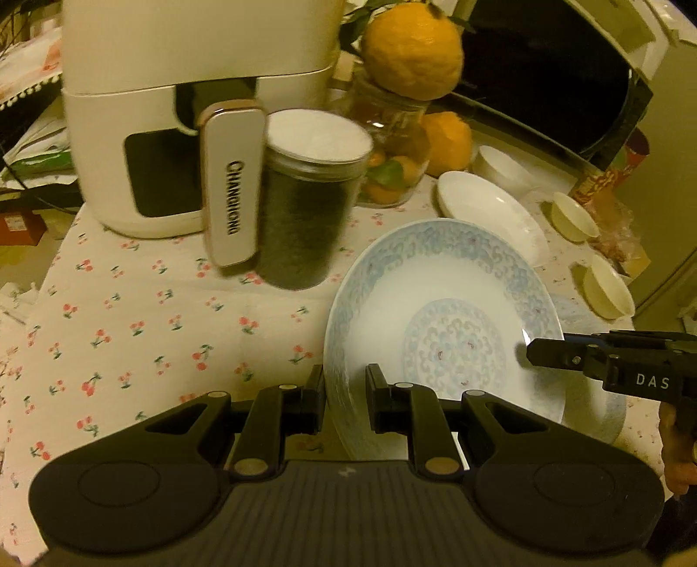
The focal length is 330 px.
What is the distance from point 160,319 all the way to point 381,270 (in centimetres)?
15.4

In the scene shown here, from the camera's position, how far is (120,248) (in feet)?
0.73

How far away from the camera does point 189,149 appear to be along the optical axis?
17.8 cm

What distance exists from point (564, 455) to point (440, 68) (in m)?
0.27

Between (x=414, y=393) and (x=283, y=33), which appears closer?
(x=414, y=393)

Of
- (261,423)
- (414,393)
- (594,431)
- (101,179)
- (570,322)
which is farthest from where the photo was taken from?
(570,322)

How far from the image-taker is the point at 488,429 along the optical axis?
2.78 inches

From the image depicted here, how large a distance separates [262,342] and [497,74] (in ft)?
1.46

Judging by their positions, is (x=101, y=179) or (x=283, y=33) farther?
(x=101, y=179)

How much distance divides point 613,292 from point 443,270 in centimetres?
40.5

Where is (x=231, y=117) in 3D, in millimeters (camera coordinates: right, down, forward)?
(-53, -84, 129)

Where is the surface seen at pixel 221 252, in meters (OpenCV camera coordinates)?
(-0.080, -0.028, 0.197)

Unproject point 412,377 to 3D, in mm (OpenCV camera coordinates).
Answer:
(37, 45, 169)

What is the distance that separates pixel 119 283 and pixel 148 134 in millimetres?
116

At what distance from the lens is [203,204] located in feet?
0.55

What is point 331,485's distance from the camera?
0.05m

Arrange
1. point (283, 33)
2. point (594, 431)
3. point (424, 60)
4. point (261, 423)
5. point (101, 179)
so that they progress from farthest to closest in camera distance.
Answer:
point (594, 431)
point (424, 60)
point (101, 179)
point (283, 33)
point (261, 423)

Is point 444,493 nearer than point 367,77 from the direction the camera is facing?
Yes

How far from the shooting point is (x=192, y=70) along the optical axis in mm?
137

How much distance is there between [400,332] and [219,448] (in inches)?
4.81

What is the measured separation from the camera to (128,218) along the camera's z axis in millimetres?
204

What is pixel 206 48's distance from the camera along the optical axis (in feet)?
0.43

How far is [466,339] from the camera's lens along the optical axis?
18.8cm
